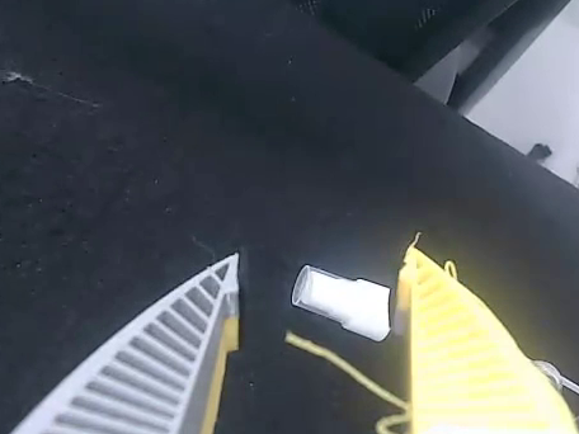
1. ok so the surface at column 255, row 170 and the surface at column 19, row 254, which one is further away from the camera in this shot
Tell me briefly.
The surface at column 255, row 170 sits farther back.
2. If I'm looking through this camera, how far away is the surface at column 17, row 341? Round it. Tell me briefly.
Looks like 19 cm.
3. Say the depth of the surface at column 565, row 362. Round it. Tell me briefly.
I'd estimate 30 cm.
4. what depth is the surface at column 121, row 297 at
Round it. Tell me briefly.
Close to 21 cm.
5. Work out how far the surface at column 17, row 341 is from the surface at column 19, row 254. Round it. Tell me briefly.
Straight line: 3 cm.
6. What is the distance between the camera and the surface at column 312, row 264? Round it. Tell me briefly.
Roughly 26 cm.
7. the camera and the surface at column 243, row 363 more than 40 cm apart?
No.
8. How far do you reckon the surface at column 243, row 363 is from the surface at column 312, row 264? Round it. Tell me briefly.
~6 cm
